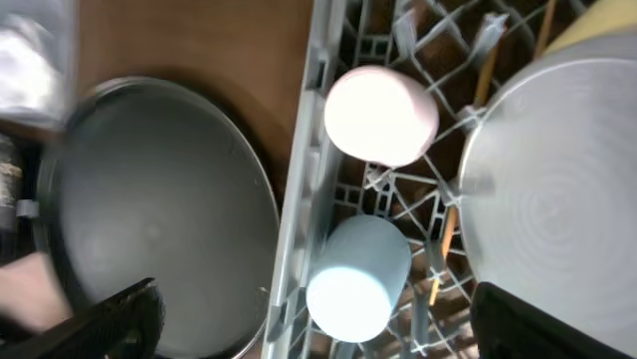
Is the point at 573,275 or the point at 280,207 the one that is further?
the point at 280,207

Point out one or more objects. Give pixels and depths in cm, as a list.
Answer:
- plate (556, 199): 17.3 cm
- cups (323, 324): 21.4 cm

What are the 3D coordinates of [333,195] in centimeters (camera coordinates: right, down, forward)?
(1.7, 1.6, 30.6)

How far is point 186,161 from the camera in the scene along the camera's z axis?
0.37 metres

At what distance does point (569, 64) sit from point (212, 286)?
37.8cm

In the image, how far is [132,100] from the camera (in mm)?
387

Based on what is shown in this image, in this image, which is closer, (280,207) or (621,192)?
(621,192)

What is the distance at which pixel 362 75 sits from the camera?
7.84 inches

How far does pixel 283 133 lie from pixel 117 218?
10.04 inches

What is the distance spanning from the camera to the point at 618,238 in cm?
14.6

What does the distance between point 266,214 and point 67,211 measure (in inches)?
12.02

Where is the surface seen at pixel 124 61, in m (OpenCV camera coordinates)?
(-0.233, -0.143, 0.391)

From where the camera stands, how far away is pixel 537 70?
176mm

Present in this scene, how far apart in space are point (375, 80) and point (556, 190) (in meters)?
0.12

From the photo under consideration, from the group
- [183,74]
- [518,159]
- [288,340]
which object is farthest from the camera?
[183,74]

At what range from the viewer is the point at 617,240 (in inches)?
5.77

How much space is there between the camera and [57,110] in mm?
422

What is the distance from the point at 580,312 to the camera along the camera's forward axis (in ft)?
0.54
